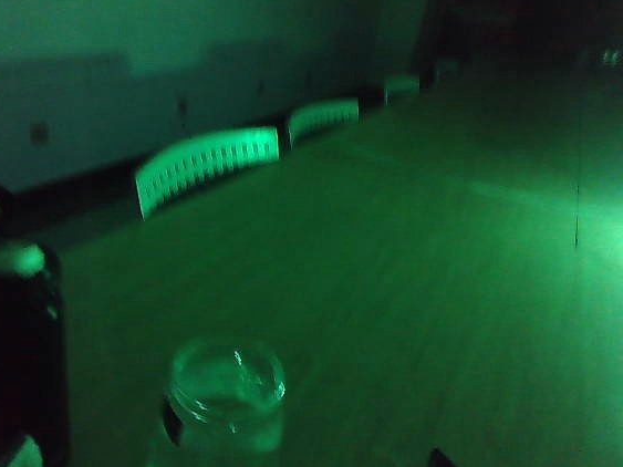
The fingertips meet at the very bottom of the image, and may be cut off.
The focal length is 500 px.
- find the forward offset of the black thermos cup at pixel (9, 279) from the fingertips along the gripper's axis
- 21.1 centimeters
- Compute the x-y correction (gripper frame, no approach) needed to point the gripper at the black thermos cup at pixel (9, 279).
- left: 17.1 centimeters, down: 10.7 centimeters
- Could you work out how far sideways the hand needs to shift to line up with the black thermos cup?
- left: 17.1 centimeters
